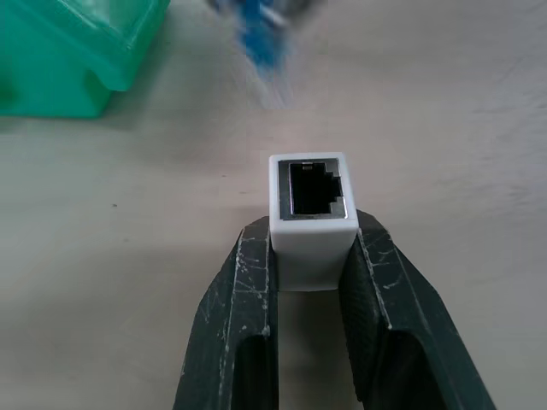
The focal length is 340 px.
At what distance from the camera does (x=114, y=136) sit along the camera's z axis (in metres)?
0.13

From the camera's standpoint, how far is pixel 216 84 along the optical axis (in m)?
0.14

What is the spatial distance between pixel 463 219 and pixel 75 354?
11.9 centimetres

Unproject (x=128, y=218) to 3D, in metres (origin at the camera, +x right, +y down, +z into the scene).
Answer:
(-0.047, 0.004, 0.110)

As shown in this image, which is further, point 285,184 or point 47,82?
point 47,82

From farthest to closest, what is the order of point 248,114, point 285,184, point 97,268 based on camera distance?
point 248,114 → point 97,268 → point 285,184

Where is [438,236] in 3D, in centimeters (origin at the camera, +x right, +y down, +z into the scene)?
(5.1, 0.9, 10.2)

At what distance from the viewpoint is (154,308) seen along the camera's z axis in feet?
0.30

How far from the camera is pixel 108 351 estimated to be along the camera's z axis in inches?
3.42

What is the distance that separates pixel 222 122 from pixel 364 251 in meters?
0.08

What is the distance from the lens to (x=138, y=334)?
0.292 ft

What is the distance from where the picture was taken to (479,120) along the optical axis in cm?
12.9

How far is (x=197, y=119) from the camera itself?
0.13 meters

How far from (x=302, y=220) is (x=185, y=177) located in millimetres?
60

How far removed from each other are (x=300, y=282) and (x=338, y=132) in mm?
64

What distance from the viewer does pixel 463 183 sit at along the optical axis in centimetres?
11.4

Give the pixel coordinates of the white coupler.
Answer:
[310, 214]

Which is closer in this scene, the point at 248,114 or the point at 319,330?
the point at 319,330
